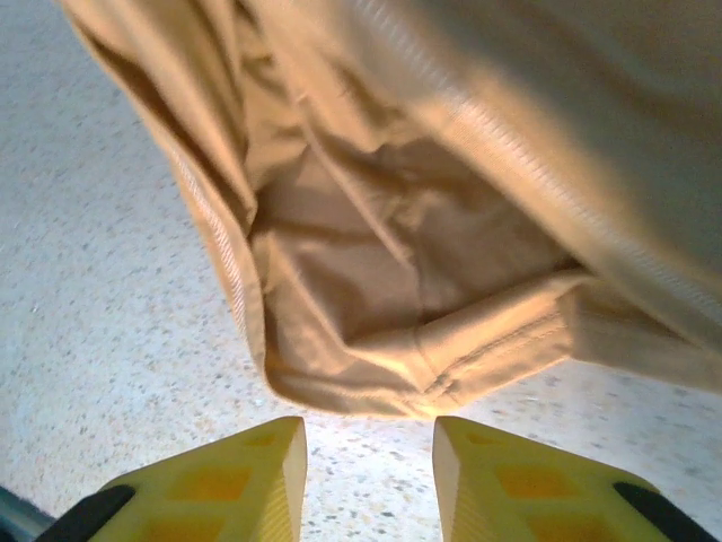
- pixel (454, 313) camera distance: 18.2 cm
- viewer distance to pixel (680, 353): 15.2 cm
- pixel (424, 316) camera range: 18.7 cm
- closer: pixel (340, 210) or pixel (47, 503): pixel (340, 210)
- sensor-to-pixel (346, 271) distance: 20.3 cm
